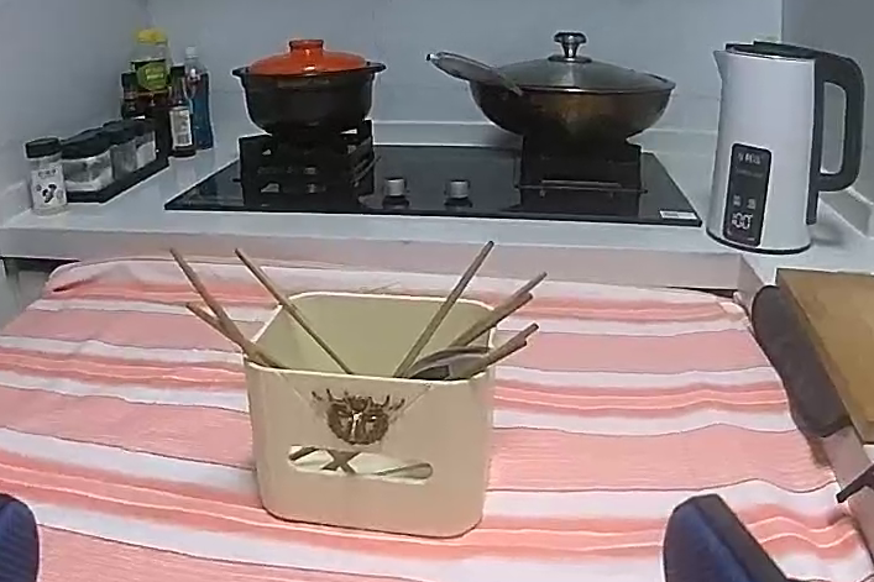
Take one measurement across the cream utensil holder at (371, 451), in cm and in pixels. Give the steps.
Actual span ≈ 15.8 cm
Opposite edges: (249, 410), (491, 419)
Span in pixels = √((491 − 249)² + (419 − 410)²) = 242 px
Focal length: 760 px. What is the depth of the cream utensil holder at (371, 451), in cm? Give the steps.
Distance = focal length × actual span ÷ span in pixels = 760 × 15.8 ÷ 242 = 49.6 cm
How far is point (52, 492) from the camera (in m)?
0.55
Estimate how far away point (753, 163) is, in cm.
79.3
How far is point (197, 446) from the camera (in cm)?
61.5
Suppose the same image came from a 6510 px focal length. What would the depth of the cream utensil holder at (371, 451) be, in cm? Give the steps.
Distance = focal length × actual span ÷ span in pixels = 6510 × 15.8 ÷ 242 = 425.0 cm
